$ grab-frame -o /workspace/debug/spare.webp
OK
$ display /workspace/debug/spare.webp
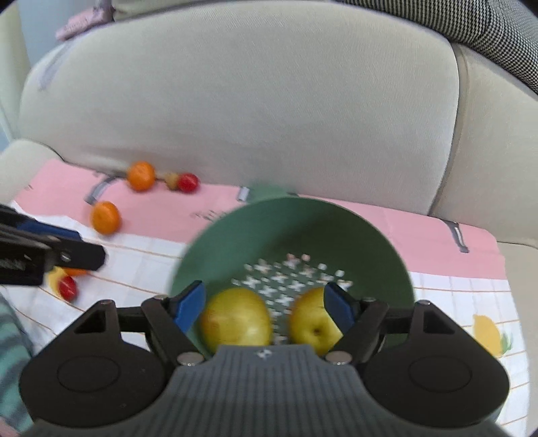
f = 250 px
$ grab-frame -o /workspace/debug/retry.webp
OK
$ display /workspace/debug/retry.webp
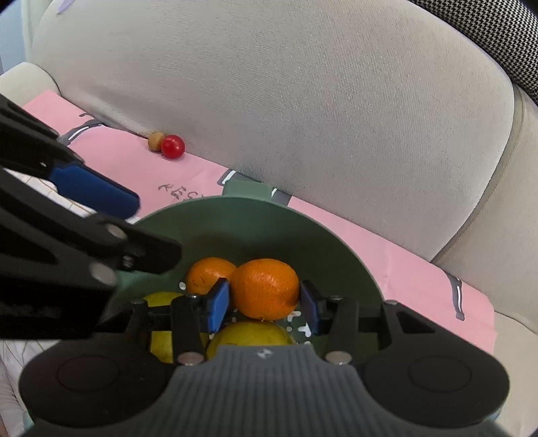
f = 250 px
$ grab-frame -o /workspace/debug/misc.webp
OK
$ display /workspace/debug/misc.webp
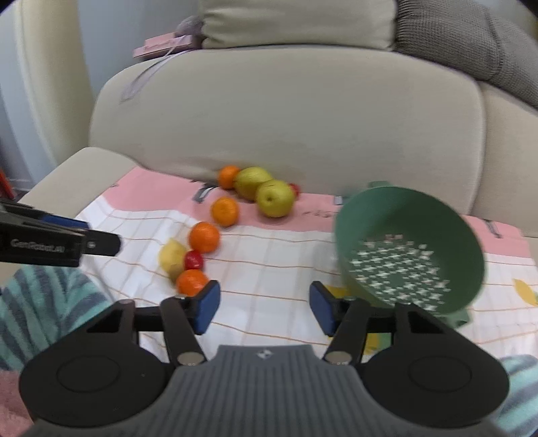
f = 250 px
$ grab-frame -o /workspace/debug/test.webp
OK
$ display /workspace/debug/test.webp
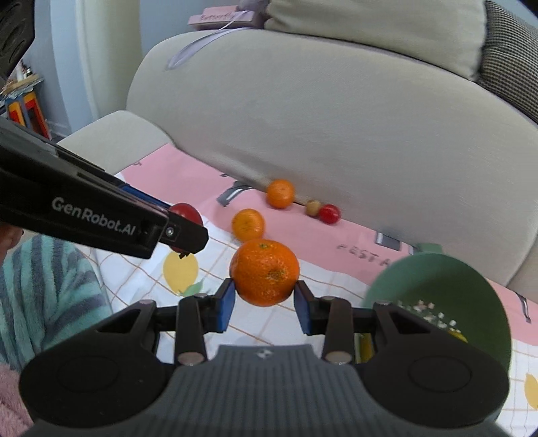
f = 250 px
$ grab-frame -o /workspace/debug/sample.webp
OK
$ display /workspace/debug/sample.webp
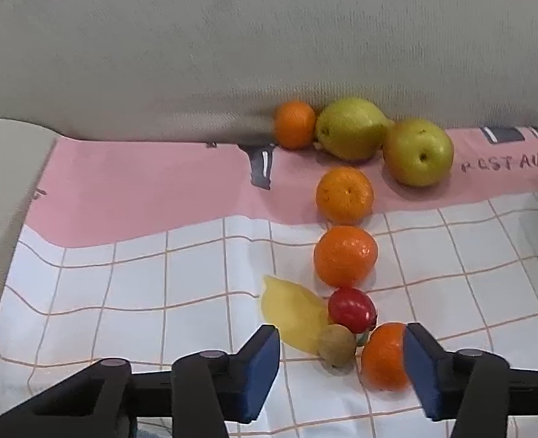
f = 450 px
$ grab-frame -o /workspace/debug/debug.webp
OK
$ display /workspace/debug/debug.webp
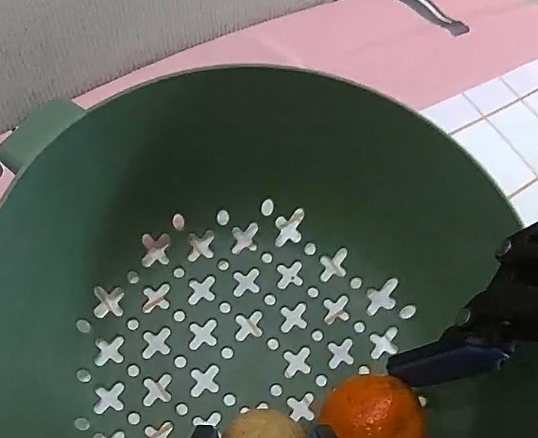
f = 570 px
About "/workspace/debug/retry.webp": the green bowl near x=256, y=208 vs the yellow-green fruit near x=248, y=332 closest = the yellow-green fruit
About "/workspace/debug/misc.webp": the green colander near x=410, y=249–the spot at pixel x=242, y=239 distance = 9.9 in
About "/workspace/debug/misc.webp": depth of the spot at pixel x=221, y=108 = 17.3 in
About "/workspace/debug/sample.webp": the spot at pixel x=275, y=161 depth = 16.0 in
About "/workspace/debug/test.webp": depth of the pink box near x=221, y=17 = 16.1 in
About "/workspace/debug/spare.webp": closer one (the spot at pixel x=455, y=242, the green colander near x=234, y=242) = the green colander near x=234, y=242
